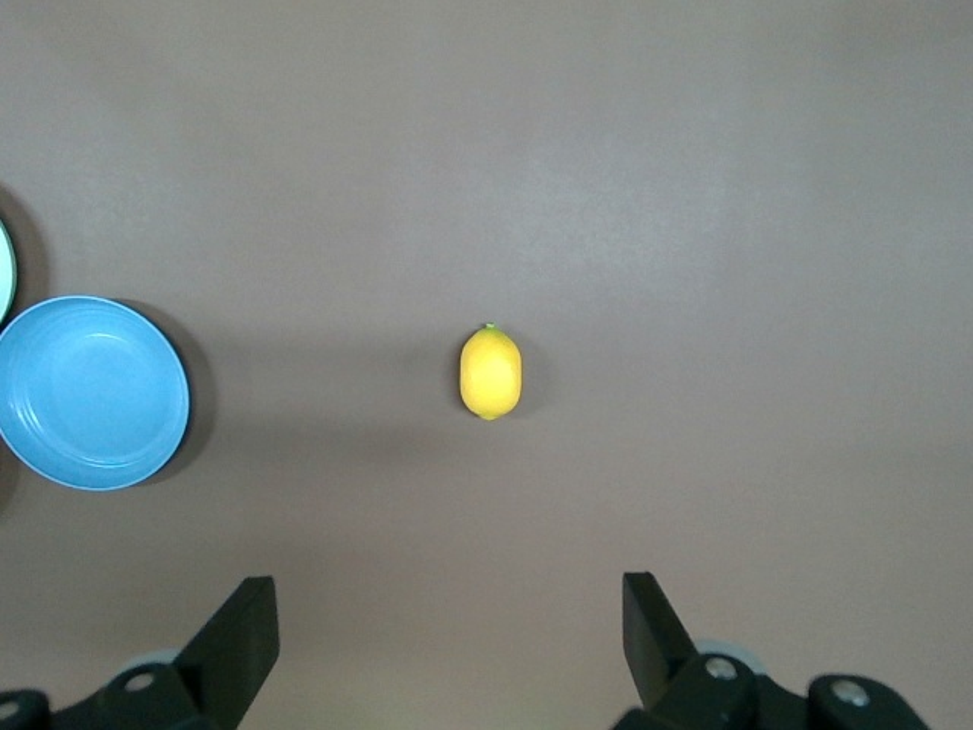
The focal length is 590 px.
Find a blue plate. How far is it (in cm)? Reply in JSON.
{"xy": [93, 384], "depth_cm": 59.4}
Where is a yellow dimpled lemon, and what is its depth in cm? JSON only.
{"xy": [491, 356], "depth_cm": 54.9}
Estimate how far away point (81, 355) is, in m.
0.590
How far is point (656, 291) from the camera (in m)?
0.594
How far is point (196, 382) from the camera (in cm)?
60.4
